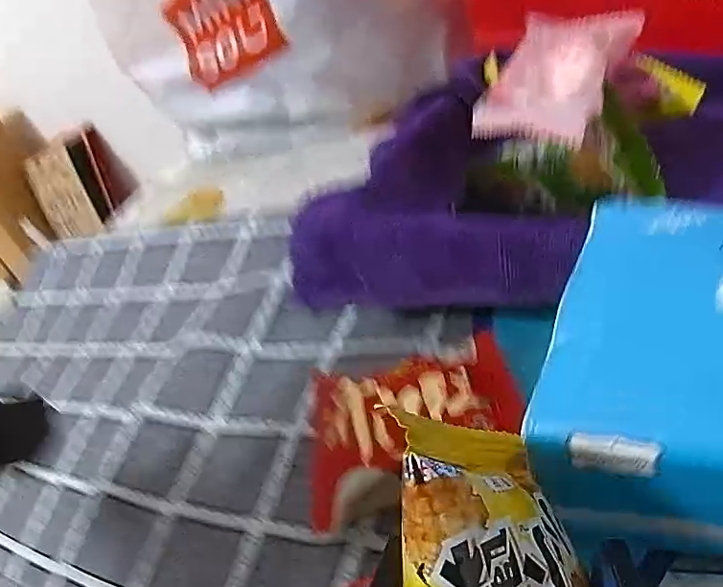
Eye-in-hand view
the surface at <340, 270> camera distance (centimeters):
24.6
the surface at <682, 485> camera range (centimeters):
10.3
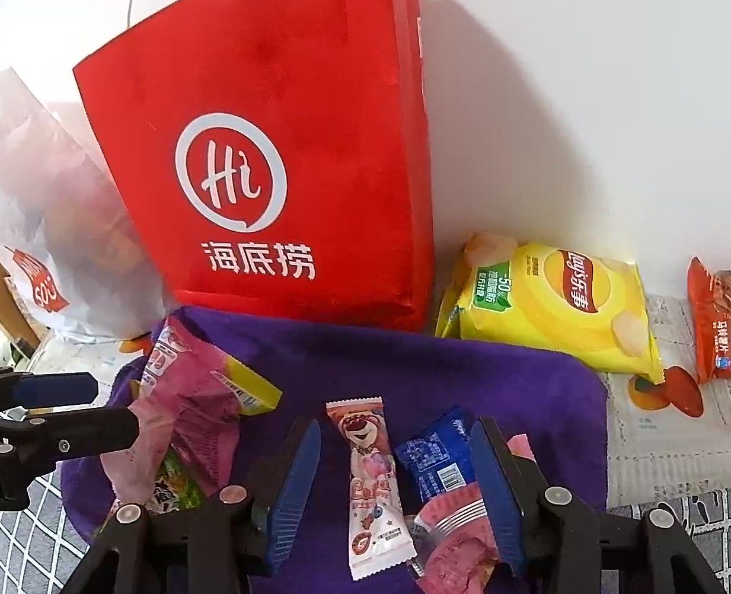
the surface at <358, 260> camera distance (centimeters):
22.2
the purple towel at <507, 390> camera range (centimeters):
22.0
